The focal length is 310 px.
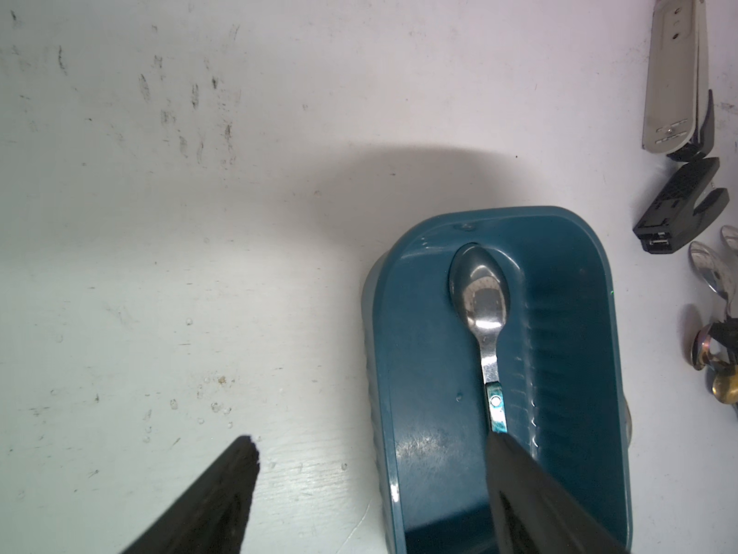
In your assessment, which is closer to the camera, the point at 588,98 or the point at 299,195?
the point at 299,195

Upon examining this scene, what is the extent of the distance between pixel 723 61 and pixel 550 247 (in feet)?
1.245

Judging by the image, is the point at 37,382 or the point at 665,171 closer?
the point at 37,382

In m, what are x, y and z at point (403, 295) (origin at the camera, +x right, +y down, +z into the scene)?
(0.025, 0.012, 0.223)

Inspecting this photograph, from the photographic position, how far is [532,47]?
262 millimetres

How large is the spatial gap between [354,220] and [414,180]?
5.5cm

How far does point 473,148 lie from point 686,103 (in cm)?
22.1

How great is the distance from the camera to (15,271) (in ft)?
0.532

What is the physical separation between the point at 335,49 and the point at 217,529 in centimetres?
24.4

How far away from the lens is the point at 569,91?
0.275 m

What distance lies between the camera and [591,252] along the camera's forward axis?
0.196 metres

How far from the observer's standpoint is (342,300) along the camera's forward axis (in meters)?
0.212

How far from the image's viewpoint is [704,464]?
333 mm

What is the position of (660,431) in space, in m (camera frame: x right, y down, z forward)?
(0.298, 0.148, 0.311)

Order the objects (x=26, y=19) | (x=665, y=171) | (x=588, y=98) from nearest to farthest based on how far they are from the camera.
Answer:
(x=26, y=19)
(x=588, y=98)
(x=665, y=171)

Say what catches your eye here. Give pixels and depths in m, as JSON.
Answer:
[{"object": "dark teal storage box", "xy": [570, 307], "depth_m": 0.221}]

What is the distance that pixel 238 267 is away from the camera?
0.193 meters

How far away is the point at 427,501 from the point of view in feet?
0.753
